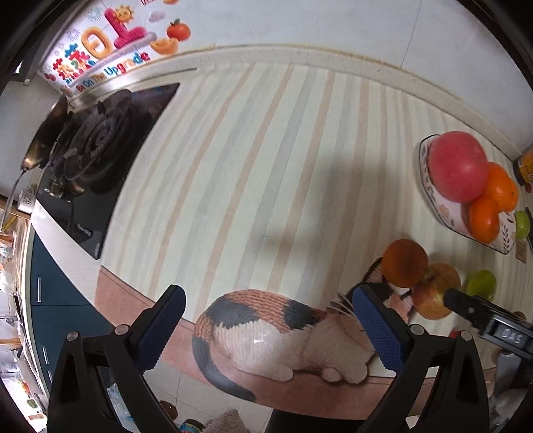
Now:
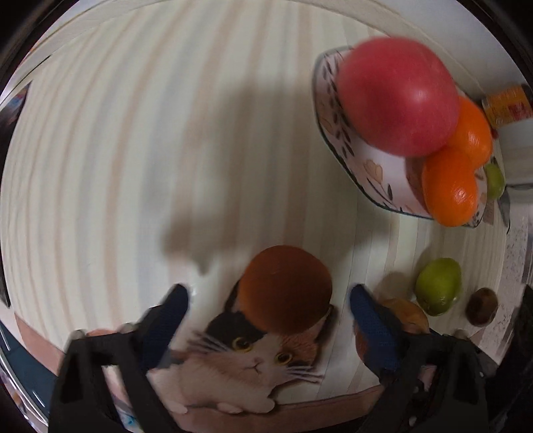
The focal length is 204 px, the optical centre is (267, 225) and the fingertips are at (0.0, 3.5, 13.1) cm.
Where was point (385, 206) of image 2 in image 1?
[450, 227]
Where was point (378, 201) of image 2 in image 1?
[447, 226]
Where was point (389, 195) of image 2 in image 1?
[452, 224]
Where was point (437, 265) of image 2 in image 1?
[478, 274]
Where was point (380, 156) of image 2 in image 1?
[447, 203]
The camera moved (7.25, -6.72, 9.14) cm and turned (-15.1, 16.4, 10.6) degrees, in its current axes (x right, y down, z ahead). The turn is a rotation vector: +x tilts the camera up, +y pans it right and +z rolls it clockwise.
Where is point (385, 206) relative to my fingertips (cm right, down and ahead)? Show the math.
Same point in image 1: (450, 227)
Lens distortion: too large to triangulate
Depth by eye: about 12.9 cm
Right of the camera: about 8.5 cm
Down from the camera: about -1.4 cm
From the fingertips = (right, down, depth) - fingertips = (8.5, -1.4, 12.9) - (0.0, 3.5, 13.1) = (8.5, -4.9, -0.2) cm
Between the fingers? no
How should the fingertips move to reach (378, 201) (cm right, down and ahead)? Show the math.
Same point in image 1: (447, 226)
Lens distortion: too large to triangulate
Depth by eye: about 12.6 cm
Right of the camera: about 7.8 cm
Down from the camera: about -1.7 cm
From the fingertips = (right, down, depth) - fingertips = (7.8, -1.7, 12.6) - (0.0, 3.5, 13.1) = (7.8, -5.2, -0.5) cm
Between the fingers? no
